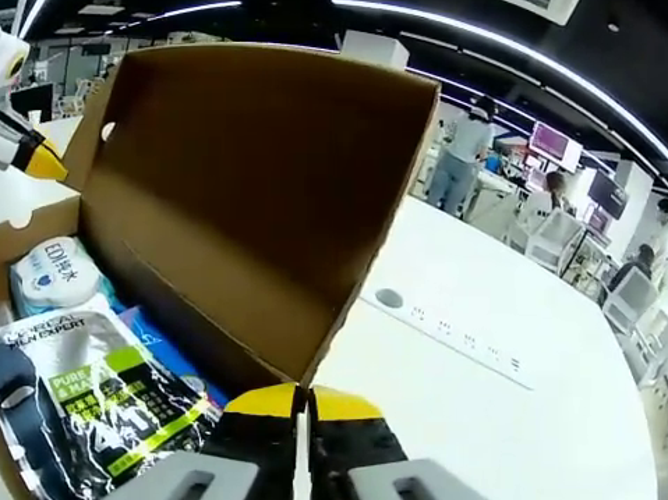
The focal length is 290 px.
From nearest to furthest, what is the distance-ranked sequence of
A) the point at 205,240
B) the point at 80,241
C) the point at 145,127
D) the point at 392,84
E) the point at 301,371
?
1. the point at 392,84
2. the point at 301,371
3. the point at 205,240
4. the point at 145,127
5. the point at 80,241

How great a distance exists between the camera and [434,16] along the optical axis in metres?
2.782

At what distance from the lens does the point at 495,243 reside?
78.6cm

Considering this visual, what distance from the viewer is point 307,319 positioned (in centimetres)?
14.2

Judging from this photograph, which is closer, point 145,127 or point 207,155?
point 207,155

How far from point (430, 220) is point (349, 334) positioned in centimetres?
53.0

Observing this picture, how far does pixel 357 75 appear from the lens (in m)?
0.124

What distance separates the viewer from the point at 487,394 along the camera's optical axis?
0.279 meters

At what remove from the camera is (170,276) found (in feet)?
0.552

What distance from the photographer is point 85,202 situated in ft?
0.699

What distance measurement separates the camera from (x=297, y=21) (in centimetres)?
433.7

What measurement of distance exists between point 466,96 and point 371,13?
268.3cm

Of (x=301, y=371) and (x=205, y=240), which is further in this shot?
(x=205, y=240)

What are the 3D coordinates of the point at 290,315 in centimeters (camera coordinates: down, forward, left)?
(3.3, 14.4, 2.1)

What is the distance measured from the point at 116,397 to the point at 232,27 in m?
6.608

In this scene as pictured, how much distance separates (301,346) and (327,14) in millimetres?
5692

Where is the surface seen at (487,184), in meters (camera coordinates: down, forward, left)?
(-0.660, 2.690, -1.593)

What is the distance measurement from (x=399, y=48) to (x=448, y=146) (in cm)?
374.0

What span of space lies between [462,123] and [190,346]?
272.6cm

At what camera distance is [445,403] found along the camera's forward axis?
25.9 cm

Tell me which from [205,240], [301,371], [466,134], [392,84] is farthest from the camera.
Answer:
[466,134]

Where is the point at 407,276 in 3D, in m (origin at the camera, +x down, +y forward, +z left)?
(0.042, 0.461, -0.119)

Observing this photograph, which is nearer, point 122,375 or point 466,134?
point 122,375
